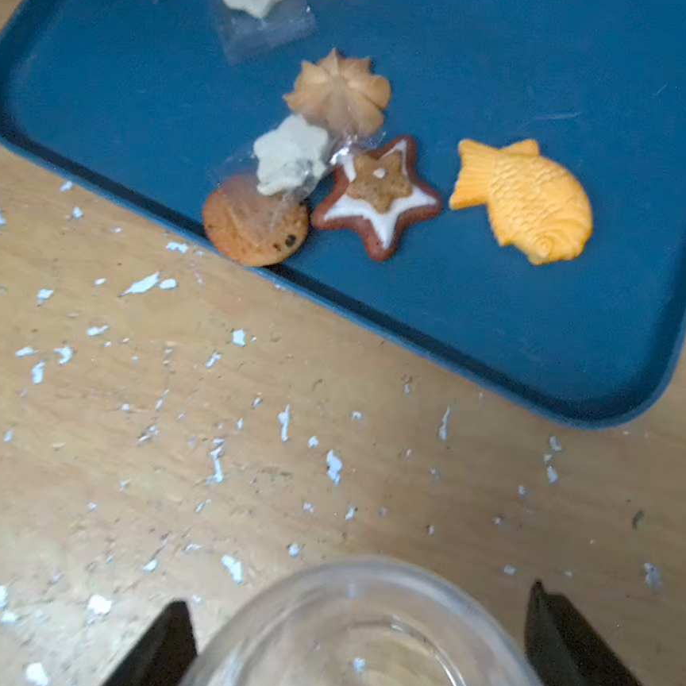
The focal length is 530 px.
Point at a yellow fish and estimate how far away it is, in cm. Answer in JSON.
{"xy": [533, 194], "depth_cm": 20.6}
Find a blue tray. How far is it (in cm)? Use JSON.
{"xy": [564, 18], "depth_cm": 24.3}
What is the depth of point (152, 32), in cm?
24.4
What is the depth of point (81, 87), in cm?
23.9
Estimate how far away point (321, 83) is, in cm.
22.6
